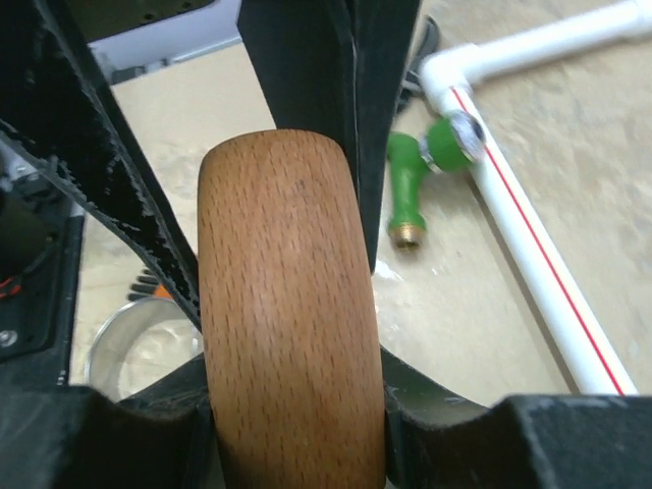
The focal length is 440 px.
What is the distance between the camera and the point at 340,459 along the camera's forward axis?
0.065 metres

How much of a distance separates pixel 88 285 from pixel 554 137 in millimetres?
399

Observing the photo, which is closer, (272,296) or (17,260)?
(272,296)

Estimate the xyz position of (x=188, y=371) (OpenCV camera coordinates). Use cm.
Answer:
(-2.9, 2.7, 9.1)

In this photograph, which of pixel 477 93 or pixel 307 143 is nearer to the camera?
pixel 307 143

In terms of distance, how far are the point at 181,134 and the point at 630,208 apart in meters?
0.386

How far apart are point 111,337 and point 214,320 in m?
0.286

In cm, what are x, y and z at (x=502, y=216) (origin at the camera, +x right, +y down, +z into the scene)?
(11.7, -1.9, 29.9)

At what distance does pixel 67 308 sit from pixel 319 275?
0.360 meters

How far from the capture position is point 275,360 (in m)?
0.065

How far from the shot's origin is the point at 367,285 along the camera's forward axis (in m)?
0.076

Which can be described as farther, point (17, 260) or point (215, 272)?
point (17, 260)

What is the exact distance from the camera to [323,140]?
3.13 inches

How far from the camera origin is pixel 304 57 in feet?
0.284

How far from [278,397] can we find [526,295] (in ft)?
0.872

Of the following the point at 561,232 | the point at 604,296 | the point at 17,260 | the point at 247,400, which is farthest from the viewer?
the point at 17,260

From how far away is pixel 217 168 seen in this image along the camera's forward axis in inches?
2.99

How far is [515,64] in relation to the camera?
37.7 centimetres

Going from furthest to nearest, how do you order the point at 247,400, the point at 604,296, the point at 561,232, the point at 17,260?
the point at 17,260
the point at 561,232
the point at 604,296
the point at 247,400

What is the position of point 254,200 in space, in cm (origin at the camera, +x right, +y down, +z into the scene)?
(-1.2, -0.7, 7.2)

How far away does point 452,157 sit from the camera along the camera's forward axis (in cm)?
30.6

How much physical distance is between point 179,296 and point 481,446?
2.63 inches

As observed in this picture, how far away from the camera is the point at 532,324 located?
28.2cm
